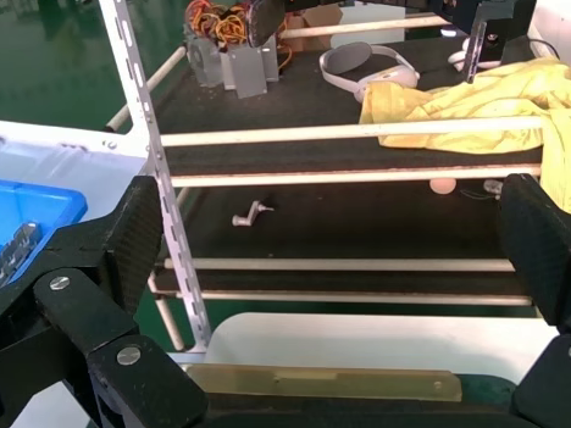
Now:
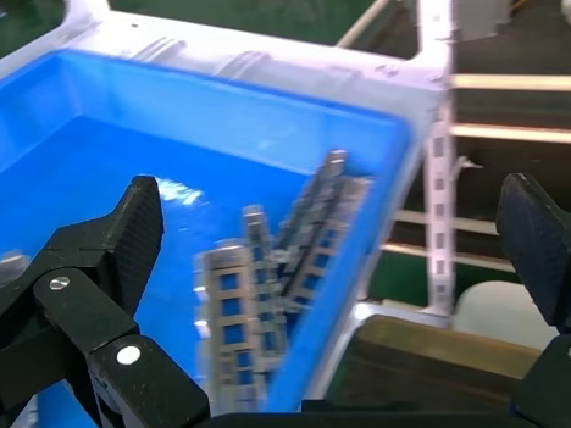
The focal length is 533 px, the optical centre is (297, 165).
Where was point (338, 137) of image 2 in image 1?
[29, 212]
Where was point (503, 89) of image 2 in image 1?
[263, 141]
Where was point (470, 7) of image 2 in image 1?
[241, 69]
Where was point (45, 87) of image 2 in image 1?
out of view
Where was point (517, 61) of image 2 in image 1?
[281, 115]
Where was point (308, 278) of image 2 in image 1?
out of view
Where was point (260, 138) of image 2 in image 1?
out of view
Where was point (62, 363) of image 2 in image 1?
on the gripper
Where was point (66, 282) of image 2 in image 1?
on the gripper
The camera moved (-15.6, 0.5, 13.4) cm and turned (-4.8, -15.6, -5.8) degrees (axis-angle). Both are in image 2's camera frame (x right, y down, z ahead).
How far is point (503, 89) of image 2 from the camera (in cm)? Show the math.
Match in image 1: (263, 141)
Lens distortion: small
Without the rotation = (263, 141) rotated by (4.8, 15.6, 5.8) degrees = (415, 99)
Disparity in x = 415 − 503 = -88 px
Pixels from centre = 415 − 297 = 118 px
Depth = (focal length × move right − pixels from centre × move ahead) ÷ disparity = (533 × (-15.6) − 118 × 13.4) ÷ (-88) = (-8314.8 − 1581.2) ÷ (-88) = -9896 ÷ (-88) = 112.5 cm
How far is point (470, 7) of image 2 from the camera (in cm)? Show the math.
Match in image 1: (241, 69)
Lens distortion: small
Without the rotation = (241, 69) rotated by (4.8, 15.6, 5.8) degrees = (400, 23)
Disparity in x = 400 − 470 = -70 px
Pixels from centre = 400 − 297 = 103 px
Depth = (focal length × move right − pixels from centre × move ahead) ÷ disparity = (533 × (-15.6) − 103 × 13.4) ÷ (-70) = (-8314.8 − 1380.2) ÷ (-70) = -9695 ÷ (-70) = 138.5 cm
